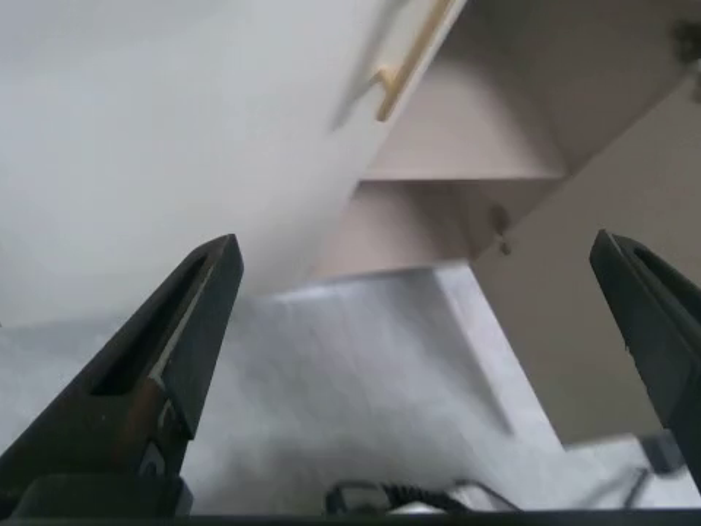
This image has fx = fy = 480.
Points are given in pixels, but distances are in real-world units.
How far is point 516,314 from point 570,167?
30.0 centimetres
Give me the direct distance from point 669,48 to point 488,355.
67.5 centimetres
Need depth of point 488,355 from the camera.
103.7 centimetres
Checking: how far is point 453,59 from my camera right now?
79.1 centimetres
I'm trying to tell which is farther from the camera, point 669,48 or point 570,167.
point 570,167
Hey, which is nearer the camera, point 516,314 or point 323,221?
point 323,221
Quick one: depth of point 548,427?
102.8 centimetres
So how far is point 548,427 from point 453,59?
79.9 centimetres
